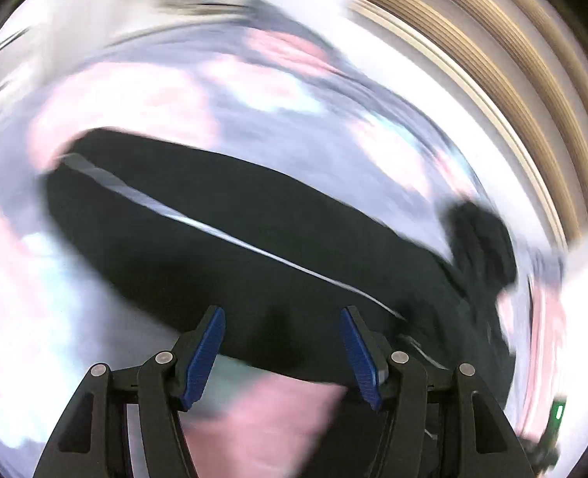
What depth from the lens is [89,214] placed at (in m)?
0.155

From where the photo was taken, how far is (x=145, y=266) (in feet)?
0.538

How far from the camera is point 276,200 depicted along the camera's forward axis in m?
0.246

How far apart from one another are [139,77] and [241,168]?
259mm

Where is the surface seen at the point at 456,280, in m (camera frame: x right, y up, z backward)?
(0.284, -0.069, -0.347)

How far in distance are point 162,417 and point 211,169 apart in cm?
23.1

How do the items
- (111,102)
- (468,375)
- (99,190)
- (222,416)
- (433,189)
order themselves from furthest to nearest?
(433,189) → (111,102) → (99,190) → (222,416) → (468,375)

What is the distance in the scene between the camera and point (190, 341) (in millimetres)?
79

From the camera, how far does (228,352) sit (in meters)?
0.164

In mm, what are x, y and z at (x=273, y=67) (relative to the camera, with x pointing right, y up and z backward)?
(-44, 401, -456)

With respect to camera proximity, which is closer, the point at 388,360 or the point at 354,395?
the point at 388,360

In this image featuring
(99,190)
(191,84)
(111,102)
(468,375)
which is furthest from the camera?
(191,84)

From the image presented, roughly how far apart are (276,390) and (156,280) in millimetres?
131

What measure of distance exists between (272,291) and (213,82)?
0.359 meters

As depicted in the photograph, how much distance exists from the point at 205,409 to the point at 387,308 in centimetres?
21.1

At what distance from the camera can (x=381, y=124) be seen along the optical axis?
0.520m

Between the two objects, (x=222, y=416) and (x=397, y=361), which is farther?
(x=222, y=416)

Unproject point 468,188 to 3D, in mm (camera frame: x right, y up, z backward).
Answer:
(579, 171, -632)

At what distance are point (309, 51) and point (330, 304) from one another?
0.724 meters

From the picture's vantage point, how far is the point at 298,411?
0.164 meters

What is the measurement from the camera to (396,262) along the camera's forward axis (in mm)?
295

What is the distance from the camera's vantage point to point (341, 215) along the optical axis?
0.918 ft

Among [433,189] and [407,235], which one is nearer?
[407,235]
